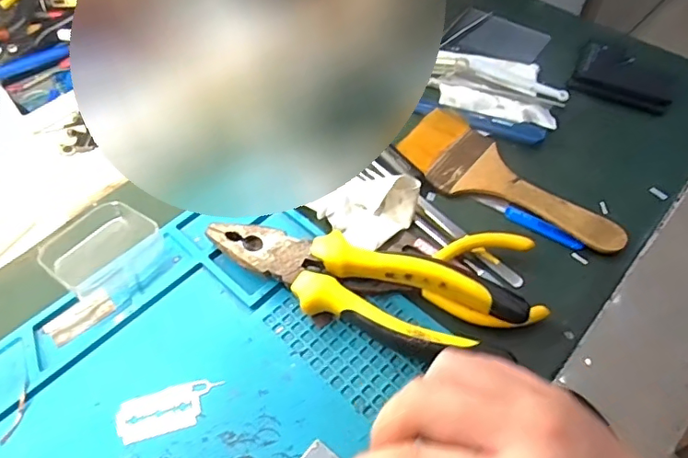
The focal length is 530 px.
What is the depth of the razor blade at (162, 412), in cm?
27.9
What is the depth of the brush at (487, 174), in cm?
36.6
